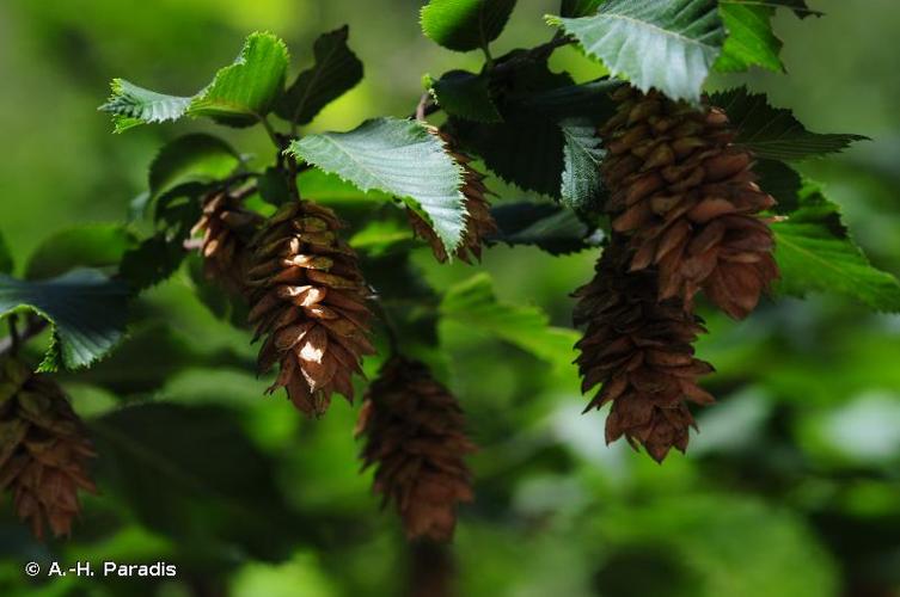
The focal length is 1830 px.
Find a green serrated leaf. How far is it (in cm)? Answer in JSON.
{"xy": [396, 168], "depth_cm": 38.0}
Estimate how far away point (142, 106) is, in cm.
37.9
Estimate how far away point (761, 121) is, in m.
0.401
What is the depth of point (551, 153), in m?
0.406
